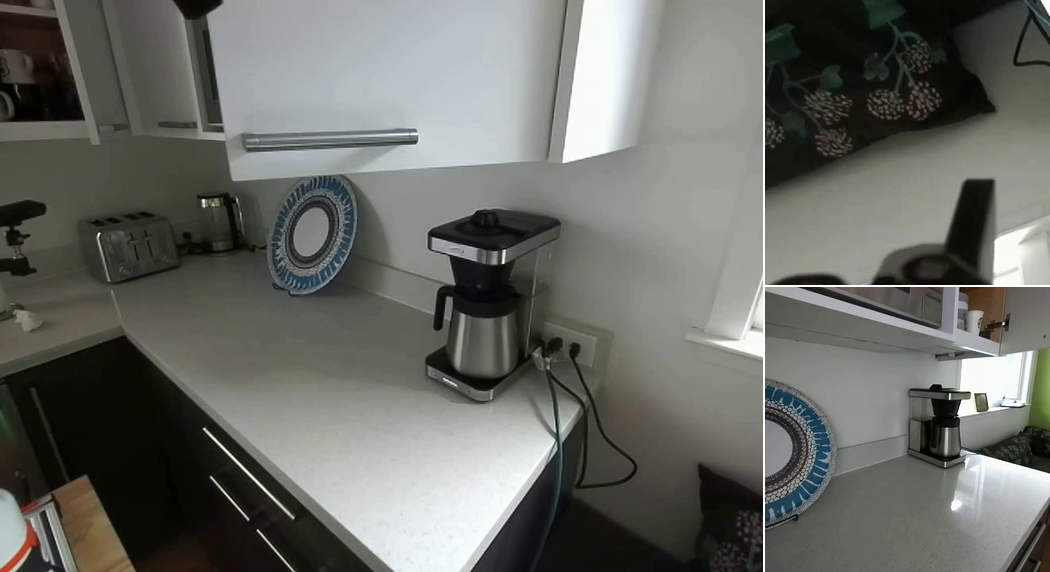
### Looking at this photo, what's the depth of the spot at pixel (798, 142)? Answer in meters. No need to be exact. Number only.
1.3

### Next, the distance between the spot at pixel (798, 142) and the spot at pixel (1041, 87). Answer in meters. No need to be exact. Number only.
0.5

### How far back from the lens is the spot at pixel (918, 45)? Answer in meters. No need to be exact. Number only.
1.2

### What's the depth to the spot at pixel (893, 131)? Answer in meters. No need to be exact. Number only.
1.3

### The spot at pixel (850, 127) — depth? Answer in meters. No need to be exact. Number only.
1.3

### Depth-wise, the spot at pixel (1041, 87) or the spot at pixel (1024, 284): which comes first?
spot at pixel (1024, 284)

